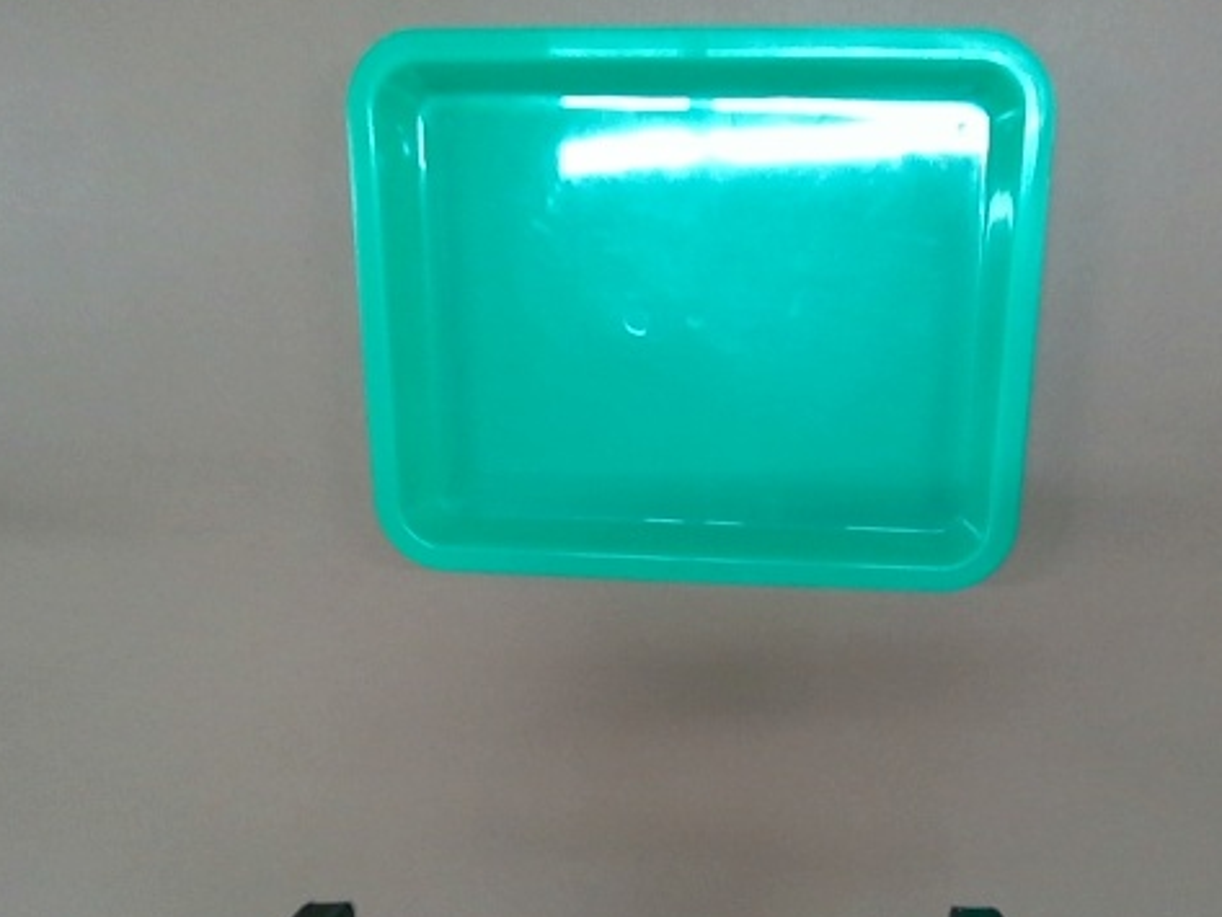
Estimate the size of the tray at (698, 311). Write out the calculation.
Actual size: about 32.7 cm
Edges: (359, 301), (1033, 312)
Size in pixels = sqrt((1033 - 359)^2 + (312 - 301)^2) = 674 px
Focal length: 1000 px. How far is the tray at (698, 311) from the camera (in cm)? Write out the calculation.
Distance = focal length * actual size / size in pixels = 1000 * 32.7 / 674 = 48.5 cm
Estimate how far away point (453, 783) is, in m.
0.593
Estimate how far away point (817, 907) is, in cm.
59.5
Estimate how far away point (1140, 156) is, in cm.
47.5
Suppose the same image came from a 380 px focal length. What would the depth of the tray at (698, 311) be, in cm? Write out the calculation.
Distance = focal length * actual size / size in pixels = 380 * 32.7 / 674 = 18.4 cm
